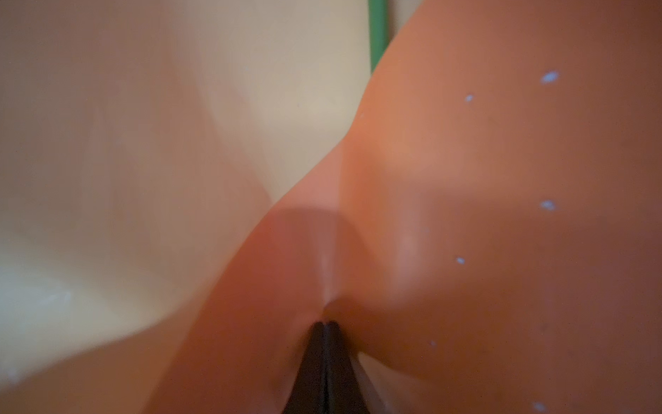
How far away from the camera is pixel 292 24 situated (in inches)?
2.96

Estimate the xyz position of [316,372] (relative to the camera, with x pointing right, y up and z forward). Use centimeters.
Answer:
(-0.4, -4.4, 6.9)

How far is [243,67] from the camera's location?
8.3cm

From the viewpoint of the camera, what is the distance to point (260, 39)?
0.260 feet

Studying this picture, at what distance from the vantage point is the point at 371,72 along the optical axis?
0.070 m

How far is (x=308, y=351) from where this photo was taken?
0.078 metres

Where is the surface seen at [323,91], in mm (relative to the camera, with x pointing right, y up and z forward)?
(-2, 35, 76)

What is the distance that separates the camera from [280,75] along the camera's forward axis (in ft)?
0.261

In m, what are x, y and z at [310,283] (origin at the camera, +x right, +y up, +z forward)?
(-0.008, -0.028, 0.095)

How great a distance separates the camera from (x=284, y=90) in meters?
0.080

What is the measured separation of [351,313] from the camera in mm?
90

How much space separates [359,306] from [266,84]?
0.267 ft

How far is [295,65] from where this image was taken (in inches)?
3.04

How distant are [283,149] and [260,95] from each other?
0.020 m
